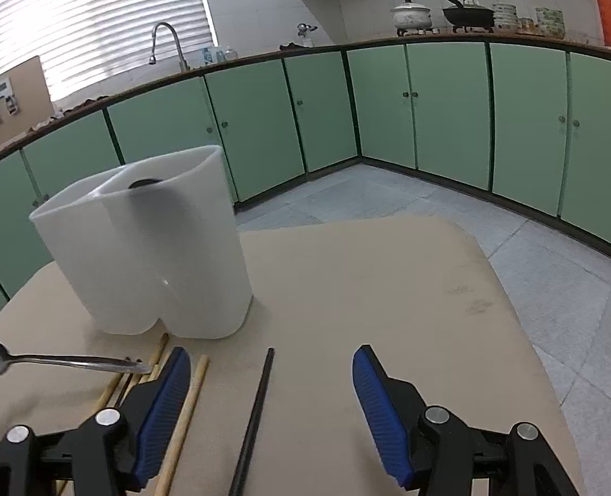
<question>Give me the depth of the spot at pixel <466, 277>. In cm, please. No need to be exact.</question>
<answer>23 centimeters.</answer>
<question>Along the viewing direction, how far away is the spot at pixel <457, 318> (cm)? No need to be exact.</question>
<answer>20 centimeters.</answer>
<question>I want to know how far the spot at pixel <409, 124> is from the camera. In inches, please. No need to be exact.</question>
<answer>63 inches.</answer>
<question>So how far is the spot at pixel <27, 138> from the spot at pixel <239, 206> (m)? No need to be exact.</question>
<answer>1.15 meters.</answer>
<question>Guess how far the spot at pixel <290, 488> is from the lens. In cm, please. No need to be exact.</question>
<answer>12 centimeters.</answer>
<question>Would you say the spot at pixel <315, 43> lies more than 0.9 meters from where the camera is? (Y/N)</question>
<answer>Y.</answer>
